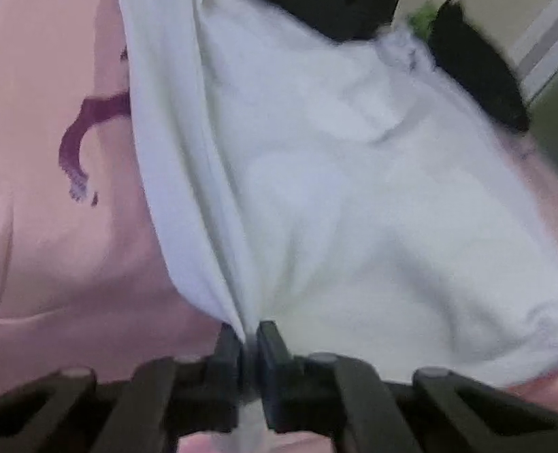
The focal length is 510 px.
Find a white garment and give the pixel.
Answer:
[364, 186]

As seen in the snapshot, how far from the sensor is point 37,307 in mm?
159

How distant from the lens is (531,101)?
88.2cm

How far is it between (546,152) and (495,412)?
0.924 metres

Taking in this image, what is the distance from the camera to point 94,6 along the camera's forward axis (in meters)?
0.257

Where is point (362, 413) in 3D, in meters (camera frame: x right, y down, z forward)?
(0.014, 0.030, 0.079)

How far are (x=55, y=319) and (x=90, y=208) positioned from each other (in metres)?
0.041

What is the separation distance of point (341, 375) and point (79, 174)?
12.6 cm

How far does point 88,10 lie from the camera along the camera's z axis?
25.0 centimetres

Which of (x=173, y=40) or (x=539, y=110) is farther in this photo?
(x=539, y=110)

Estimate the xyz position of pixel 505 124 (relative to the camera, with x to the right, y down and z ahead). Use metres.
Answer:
(0.321, -0.141, 0.659)

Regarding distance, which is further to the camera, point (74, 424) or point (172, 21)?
point (172, 21)

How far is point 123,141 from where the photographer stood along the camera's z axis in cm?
19.9

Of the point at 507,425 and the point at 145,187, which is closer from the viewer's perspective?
the point at 507,425

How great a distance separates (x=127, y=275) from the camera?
17.7cm

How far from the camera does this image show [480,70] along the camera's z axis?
0.647 meters

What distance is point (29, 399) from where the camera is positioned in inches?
3.06
